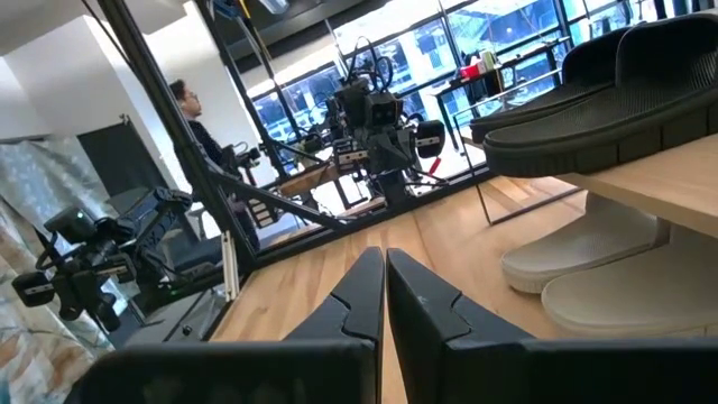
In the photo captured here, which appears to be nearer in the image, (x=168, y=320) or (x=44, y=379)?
(x=168, y=320)

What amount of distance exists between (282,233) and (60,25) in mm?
2878

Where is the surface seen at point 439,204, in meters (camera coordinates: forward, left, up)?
(0.747, -0.166, -0.005)

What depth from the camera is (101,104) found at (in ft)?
8.787

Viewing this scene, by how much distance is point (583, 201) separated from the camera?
0.517m

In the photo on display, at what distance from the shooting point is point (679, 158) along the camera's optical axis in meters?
0.208

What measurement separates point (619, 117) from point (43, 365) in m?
3.067

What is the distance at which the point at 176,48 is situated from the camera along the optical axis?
9.928 ft

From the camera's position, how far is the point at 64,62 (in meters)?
2.607

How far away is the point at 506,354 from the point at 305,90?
11.330 feet

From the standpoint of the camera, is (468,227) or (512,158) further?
(468,227)

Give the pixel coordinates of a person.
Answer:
(198, 124)

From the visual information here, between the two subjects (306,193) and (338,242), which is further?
(306,193)

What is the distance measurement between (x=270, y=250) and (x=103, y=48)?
271.3 cm

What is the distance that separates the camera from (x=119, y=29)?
63.1cm

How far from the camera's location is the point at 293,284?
26.16 inches

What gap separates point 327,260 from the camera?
0.702m

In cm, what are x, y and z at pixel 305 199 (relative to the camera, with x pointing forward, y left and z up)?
(186.5, 26.6, 1.6)
